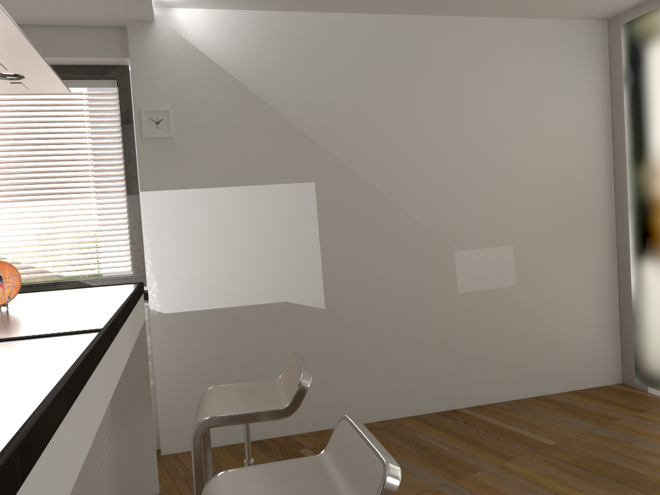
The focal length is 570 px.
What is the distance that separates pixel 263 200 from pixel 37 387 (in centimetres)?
271

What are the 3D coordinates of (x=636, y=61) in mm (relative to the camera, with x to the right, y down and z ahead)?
(2150, -1305, 4011)

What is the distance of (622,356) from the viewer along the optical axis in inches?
172

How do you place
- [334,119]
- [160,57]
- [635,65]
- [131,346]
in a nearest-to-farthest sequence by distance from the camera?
[131,346]
[160,57]
[334,119]
[635,65]

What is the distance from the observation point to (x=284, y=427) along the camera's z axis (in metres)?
3.75

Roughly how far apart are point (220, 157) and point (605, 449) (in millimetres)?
2848

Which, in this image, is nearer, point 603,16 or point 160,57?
point 160,57

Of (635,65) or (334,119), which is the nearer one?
(334,119)

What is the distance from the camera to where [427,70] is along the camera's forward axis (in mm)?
3930

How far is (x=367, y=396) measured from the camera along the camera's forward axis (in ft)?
12.8

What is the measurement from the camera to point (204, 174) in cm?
358

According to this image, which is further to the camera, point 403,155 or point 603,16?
point 603,16

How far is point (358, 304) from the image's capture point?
385 cm

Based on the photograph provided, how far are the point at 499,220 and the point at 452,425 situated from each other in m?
1.47

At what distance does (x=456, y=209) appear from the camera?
401 cm

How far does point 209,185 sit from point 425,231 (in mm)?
1487

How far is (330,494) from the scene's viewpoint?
137 centimetres

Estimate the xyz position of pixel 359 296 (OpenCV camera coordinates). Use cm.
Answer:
(20, 33, 385)

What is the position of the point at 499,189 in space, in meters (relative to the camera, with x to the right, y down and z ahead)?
(1.22, -0.42, 4.09)

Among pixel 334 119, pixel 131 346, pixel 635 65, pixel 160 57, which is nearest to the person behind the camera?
pixel 131 346

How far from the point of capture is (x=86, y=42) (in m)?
3.49

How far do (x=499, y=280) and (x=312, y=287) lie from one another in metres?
1.38

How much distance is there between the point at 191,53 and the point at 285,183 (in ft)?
3.22
